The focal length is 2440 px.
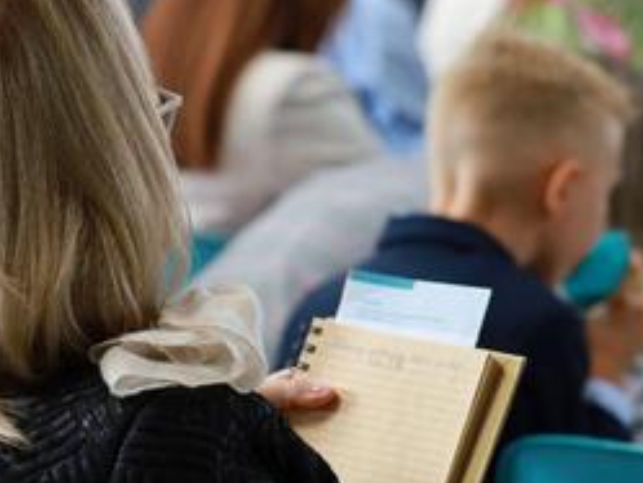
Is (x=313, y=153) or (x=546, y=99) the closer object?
(x=546, y=99)

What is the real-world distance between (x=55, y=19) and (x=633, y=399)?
7.10 ft

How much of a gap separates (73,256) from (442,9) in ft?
17.4

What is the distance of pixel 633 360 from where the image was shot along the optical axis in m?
3.56

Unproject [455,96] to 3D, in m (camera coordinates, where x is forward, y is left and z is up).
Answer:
(3.08, -0.17, 0.18)

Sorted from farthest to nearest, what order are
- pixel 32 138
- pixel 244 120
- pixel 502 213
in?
pixel 244 120, pixel 502 213, pixel 32 138

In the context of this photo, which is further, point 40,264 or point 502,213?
point 502,213

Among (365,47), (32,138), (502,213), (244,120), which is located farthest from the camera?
(365,47)

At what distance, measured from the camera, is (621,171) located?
3.83 m

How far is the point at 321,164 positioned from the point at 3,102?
2994 mm

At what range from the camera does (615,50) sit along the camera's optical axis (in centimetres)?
532

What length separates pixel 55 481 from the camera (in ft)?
5.38

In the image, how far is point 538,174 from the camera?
3.03 metres

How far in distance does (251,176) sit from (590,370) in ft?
5.07

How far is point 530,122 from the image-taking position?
303cm

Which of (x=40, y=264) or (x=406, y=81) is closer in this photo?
(x=40, y=264)

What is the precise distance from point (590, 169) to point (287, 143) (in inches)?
61.5

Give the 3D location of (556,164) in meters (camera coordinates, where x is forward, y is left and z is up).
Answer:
(3.03, -0.29, 0.10)

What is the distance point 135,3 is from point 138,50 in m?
3.99

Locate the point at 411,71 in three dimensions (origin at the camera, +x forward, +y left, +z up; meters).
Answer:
(6.53, -0.24, 0.46)

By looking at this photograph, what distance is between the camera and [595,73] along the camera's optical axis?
3164 millimetres

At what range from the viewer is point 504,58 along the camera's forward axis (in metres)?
3.11

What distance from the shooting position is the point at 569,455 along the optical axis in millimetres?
2576
